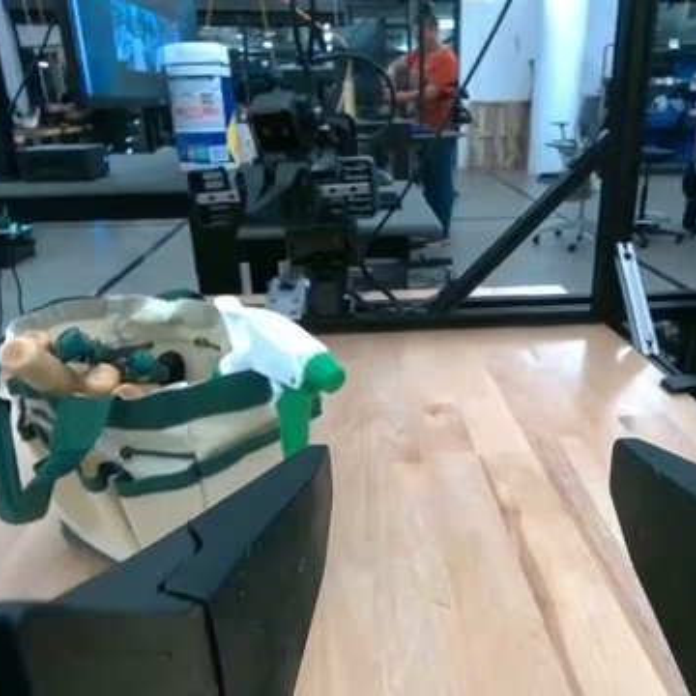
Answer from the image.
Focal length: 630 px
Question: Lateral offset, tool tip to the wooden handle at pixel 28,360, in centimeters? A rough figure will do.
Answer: 19 left

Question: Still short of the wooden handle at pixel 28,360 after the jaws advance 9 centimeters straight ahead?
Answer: Yep

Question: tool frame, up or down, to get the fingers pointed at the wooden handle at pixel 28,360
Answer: down

